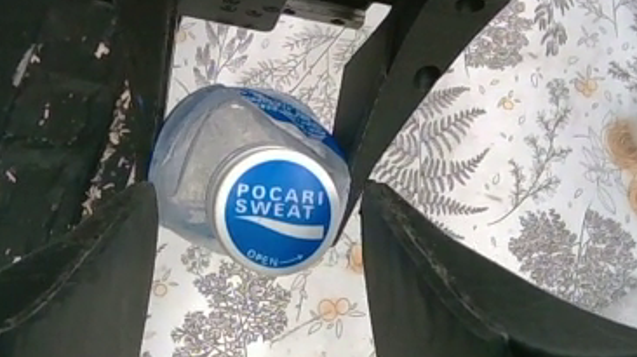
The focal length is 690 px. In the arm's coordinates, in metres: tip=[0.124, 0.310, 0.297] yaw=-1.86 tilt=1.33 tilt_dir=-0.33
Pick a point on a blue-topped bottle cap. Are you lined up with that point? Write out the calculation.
Blue-topped bottle cap: at (274, 197)
Where the gripper would land if lowered straight down: (254, 208)
Offset right in the picture ≈ 0.005 m
Offset up in the picture ≈ 0.002 m
Picture right, in the arm's axes = (cos(yaw), sin(yaw)) = (cos(-1.86), sin(-1.86)) = (-0.285, -0.958)
Picture up, in the arm's axes = (-sin(yaw), cos(yaw)) = (0.958, -0.285)
Move = offset right × picture right + offset up × picture up = 0.005 × (-0.285, -0.958) + 0.002 × (0.958, -0.285) = (0.000, -0.005) m
New position = tip + move = (0.124, 0.310) + (0.000, -0.005) = (0.124, 0.305) m
Length of the move = √(0.000² + (-0.005)²) = 0.005 m
Lined up (within 0.02 m)? 0.005 < 0.02, so yes
